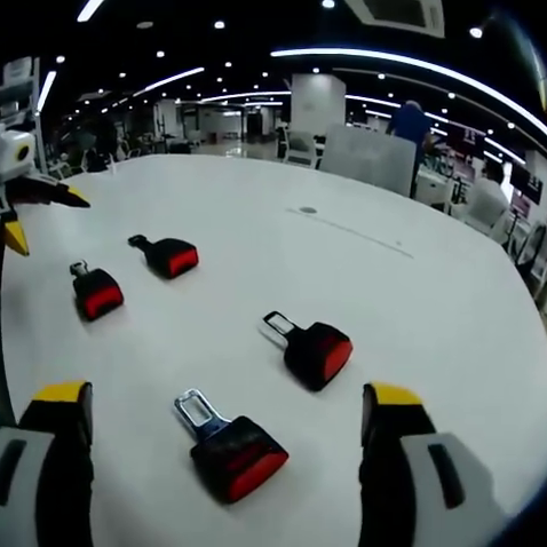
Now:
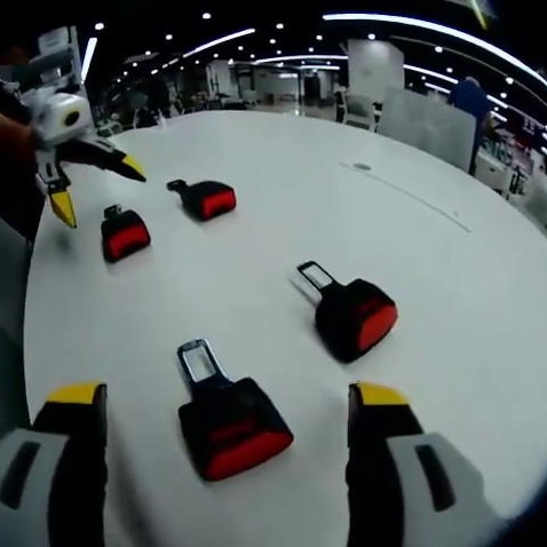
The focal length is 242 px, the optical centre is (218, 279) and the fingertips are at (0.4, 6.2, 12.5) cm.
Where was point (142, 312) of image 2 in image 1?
[130, 370]
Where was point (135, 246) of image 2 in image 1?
[110, 305]
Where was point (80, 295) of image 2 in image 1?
[64, 355]
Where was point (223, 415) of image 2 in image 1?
[233, 448]
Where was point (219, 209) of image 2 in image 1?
[183, 267]
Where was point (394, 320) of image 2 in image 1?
[349, 353]
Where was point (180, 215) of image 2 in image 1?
[146, 273]
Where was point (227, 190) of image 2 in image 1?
[189, 248]
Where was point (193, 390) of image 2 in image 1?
[198, 434]
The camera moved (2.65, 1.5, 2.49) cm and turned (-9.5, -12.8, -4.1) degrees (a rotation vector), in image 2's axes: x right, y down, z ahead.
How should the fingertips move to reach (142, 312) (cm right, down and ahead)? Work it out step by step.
In image 1: (130, 370)
Lens distortion: too large to triangulate
Depth by eye ≈ 19.3 cm
Right of the camera ≈ -6.3 cm
Down from the camera ≈ 2.8 cm
From the fingertips = (right, down, depth) − fingertips = (-6.3, 2.8, 19.3) − (0.4, 6.2, 12.5) = (-6.7, -3.4, 6.8) cm
Between the fingers? no
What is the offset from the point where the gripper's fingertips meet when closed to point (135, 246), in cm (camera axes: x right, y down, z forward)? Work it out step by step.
In image 1: (110, 305)
Lens distortion: too large to triangulate
Depth by eye ≈ 24.9 cm
Right of the camera ≈ -9.0 cm
Down from the camera ≈ -3.6 cm
From the fingertips = (right, down, depth) − fingertips = (-9.0, -3.6, 24.9) − (0.4, 6.2, 12.5) = (-9.4, -9.8, 12.4) cm
Between the fingers? no
